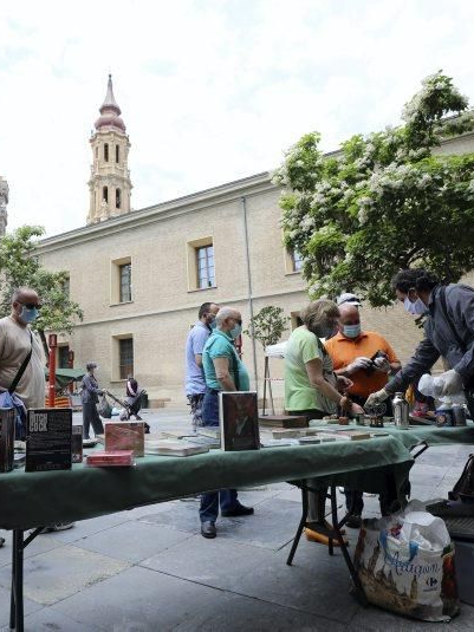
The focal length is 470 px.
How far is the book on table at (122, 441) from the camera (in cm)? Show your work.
Endpoints: (104, 439), (144, 438)
Actual size ≈ 16.5 cm
Apparent size = √((144 - 104)² + (439 - 438)²) = 40 px
Depth = focal length · actual size / apparent size = 470 · 16.5 / 40 = 193.9 cm
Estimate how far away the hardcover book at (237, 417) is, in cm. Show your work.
Endpoints: (237, 391), (241, 450)
Actual size ≈ 26.9 cm
Apparent size = √((241 - 237)² + (450 - 391)²) = 59 px
Depth = focal length · actual size / apparent size = 470 · 26.9 / 59 = 214.3 cm
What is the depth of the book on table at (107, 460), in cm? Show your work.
Endpoints: (84, 460), (135, 458)
Actual size ≈ 18.2 cm
Apparent size = √((135 - 84)² + (460 - 458)²) = 51 px
Depth = focal length · actual size / apparent size = 470 · 18.2 / 51 = 167.7 cm
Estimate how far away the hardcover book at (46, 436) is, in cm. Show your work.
Endpoints: (48, 408), (48, 470)
Actual size ≈ 22.3 cm
Apparent size = 470 - 408 = 62 px
Depth = focal length · actual size / apparent size = 470 · 22.3 / 62 = 169.0 cm
